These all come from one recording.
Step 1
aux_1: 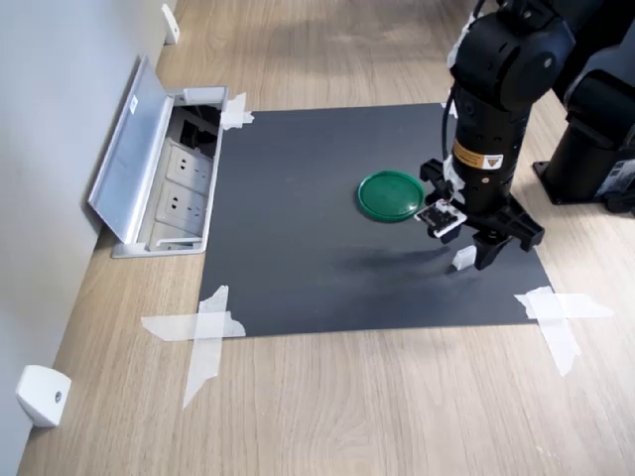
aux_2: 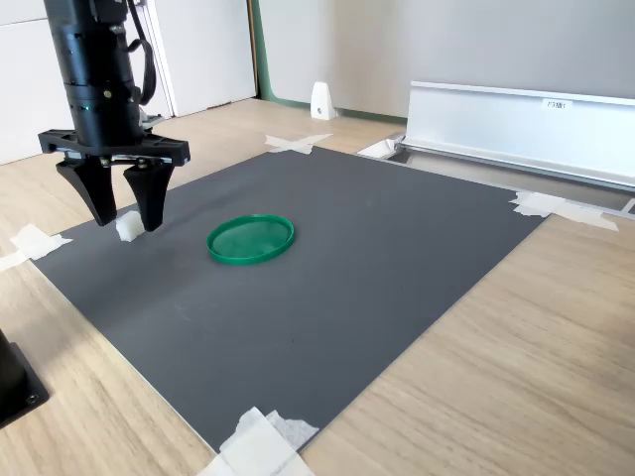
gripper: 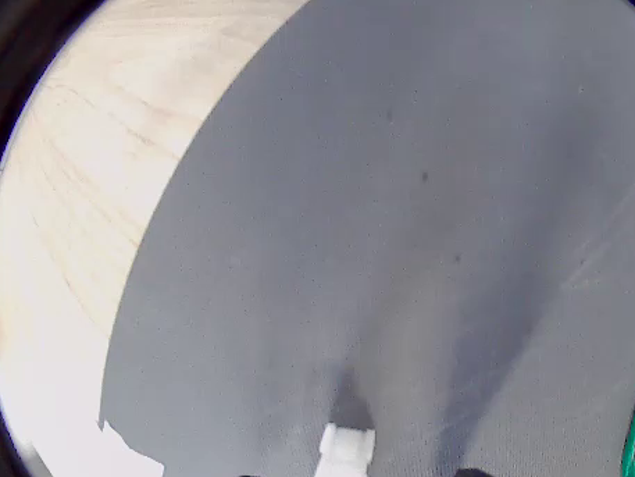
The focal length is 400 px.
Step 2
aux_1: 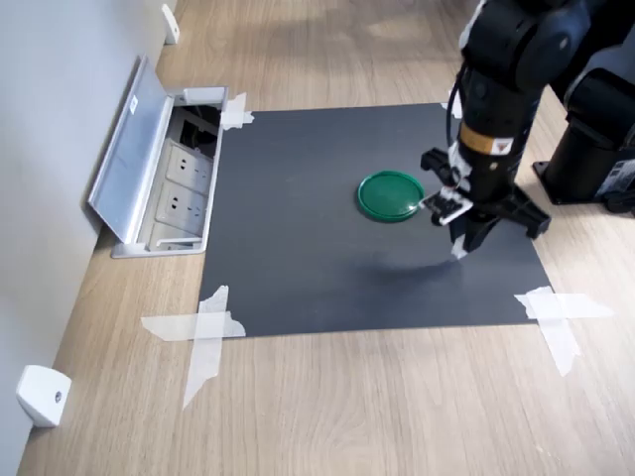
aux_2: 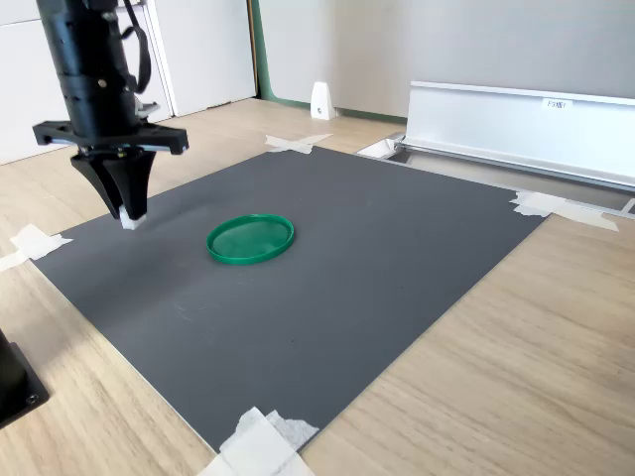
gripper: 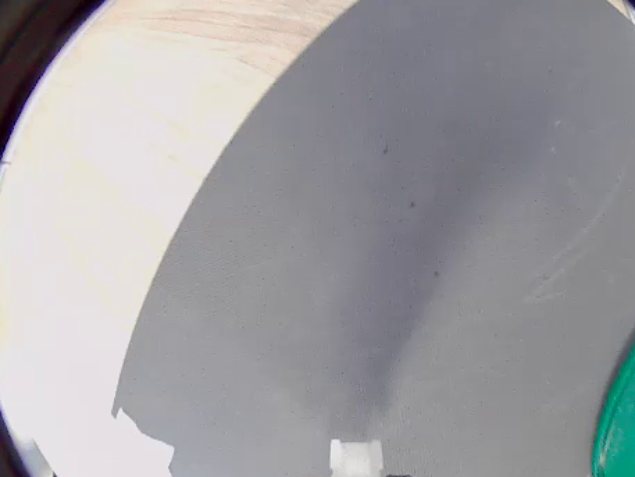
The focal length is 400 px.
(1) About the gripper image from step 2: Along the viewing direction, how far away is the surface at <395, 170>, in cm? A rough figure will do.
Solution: 11
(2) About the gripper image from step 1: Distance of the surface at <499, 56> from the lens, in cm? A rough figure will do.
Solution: 8
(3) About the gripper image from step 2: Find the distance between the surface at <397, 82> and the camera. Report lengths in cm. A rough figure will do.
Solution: 11
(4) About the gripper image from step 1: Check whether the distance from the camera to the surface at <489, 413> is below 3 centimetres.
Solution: No
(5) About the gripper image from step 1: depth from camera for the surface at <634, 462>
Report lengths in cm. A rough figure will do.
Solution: 6
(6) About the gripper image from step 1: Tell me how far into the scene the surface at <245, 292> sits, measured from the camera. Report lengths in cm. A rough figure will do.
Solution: 9
